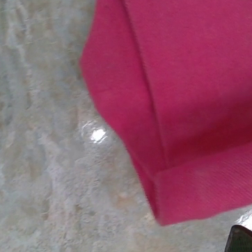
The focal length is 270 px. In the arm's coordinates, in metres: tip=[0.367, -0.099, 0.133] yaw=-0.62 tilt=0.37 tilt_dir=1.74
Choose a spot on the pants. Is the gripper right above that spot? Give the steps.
Pants: at (219, 84)
Going straight down, the gripper lands at: (138, 161)
Gap right in the image ≈ 0.051 m
Gap up in the image ≈ 0.056 m
Image right, in the arm's axes = (cos(yaw), sin(yaw)) = (cos(-0.62), sin(-0.62)) = (0.814, -0.581)
Image up, in the arm's axes = (-sin(yaw), cos(yaw)) = (0.581, 0.814)
Move = gap right · image right + gap up · image up = 0.051 · (0.814, -0.581) + 0.056 · (0.581, 0.814) = (0.074, 0.016) m
Target = tip + move = (0.367, -0.099) + (0.074, 0.016) = (0.441, -0.083) m
Length of the move = √(0.074² + 0.016²) = 0.076 m
Lined up (within 0.02 m)? 0.076 ≥ 0.02, so no
